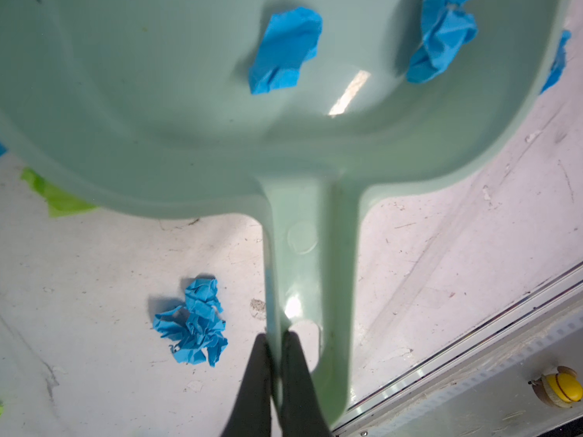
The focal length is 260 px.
<question>Relative to the pale green dustpan, is the camera's pointing error a rightward one?</question>
<answer>Yes</answer>
<question>Between saying the pale green dustpan is on the photo's right and saying it is on the photo's left, which is the mistake, the second or the first?</question>
<answer>The first</answer>
